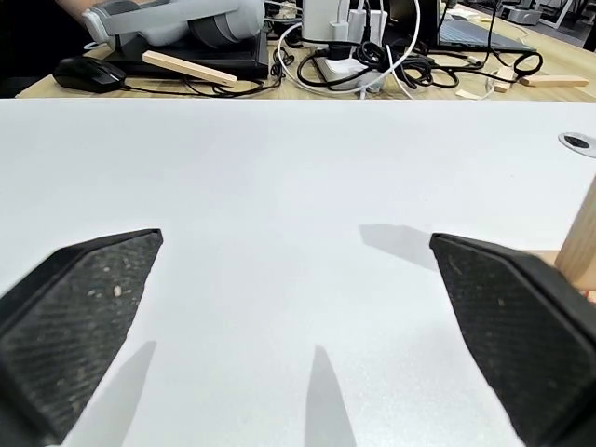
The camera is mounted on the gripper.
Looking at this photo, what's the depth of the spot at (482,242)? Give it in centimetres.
7.7 cm
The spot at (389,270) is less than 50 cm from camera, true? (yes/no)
yes
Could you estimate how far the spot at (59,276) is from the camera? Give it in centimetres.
5.8 cm
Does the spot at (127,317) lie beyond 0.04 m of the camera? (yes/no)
yes
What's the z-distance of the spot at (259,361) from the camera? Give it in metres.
0.157 m
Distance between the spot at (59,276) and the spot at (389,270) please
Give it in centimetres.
18.8 cm
